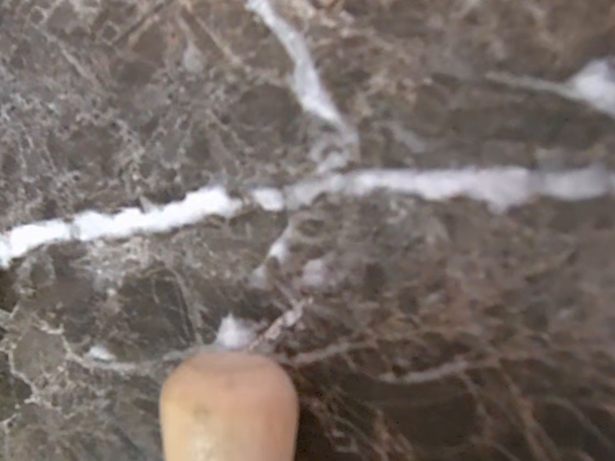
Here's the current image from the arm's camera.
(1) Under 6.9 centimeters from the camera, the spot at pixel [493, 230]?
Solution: nope
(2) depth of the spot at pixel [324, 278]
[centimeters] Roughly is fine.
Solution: approx. 10 centimeters
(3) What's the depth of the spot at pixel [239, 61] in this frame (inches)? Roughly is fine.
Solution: approx. 4 inches
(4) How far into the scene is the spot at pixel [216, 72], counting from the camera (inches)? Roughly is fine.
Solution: approx. 4 inches
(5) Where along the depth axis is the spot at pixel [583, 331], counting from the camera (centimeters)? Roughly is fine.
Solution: approx. 9 centimeters
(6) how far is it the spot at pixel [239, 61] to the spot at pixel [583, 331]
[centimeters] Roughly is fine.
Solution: approx. 8 centimeters
